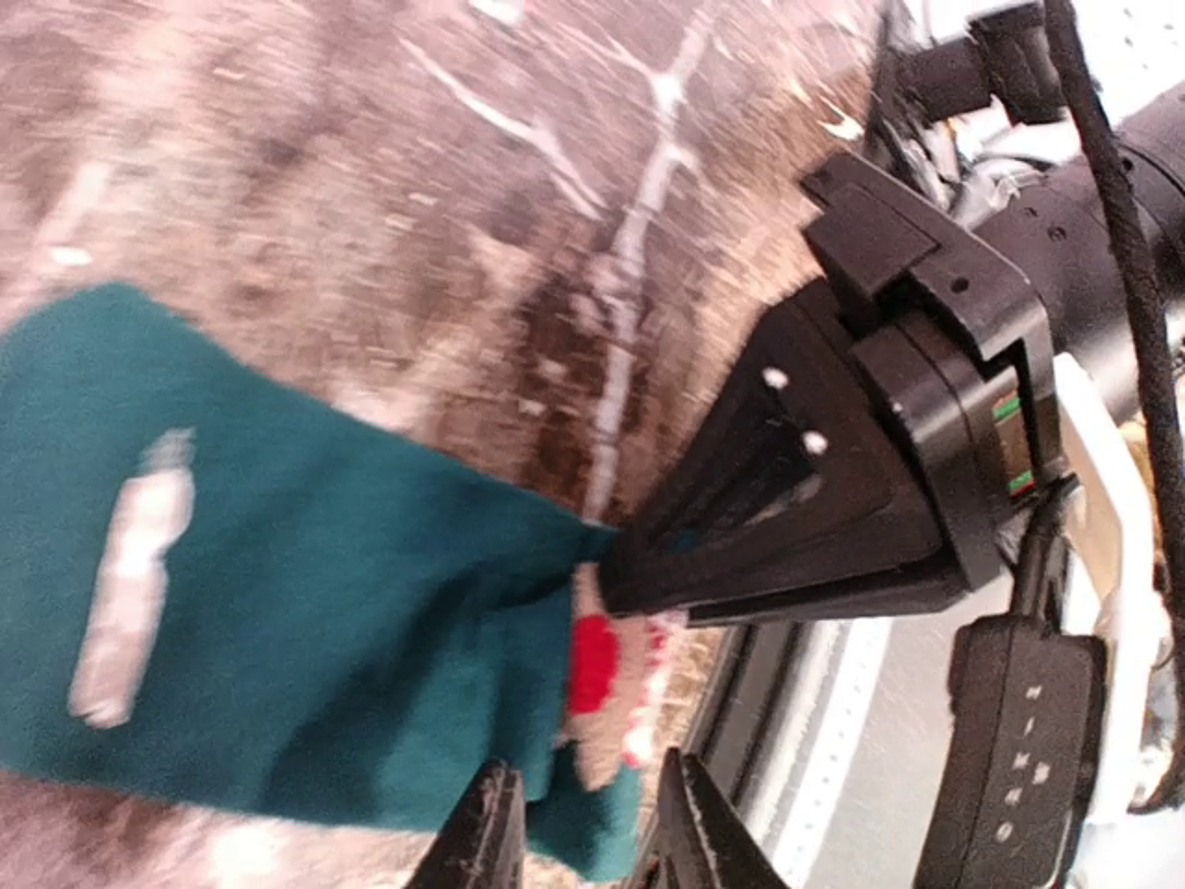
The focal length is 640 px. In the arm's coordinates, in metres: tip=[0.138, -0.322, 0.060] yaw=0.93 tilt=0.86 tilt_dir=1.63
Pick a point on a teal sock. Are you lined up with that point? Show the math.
Teal sock: pixel (339, 628)
Spot straight below the gripper: (441, 707)
Error right in the image ≈ -0.022 m
Error up in the image ≈ 0.020 m
Image right, in the arm's axes = (cos(yaw), sin(yaw)) = (cos(0.93), sin(0.93)) = (0.598, 0.802)
Image up, in the arm's axes = (-sin(yaw), cos(yaw)) = (-0.802, 0.598)
Move = error right × image right + error up × image up = -0.022 × (0.598, 0.802) + 0.020 × (-0.802, 0.598) = (-0.029, -0.006) m
Goal = tip + move = (0.138, -0.322) + (-0.029, -0.006) = (0.109, -0.328) m
Distance to move = √((-0.029)² + (-0.006)²) = 0.030 m
Lined up (within 0.02 m)? 0.030 ≥ 0.02, so no
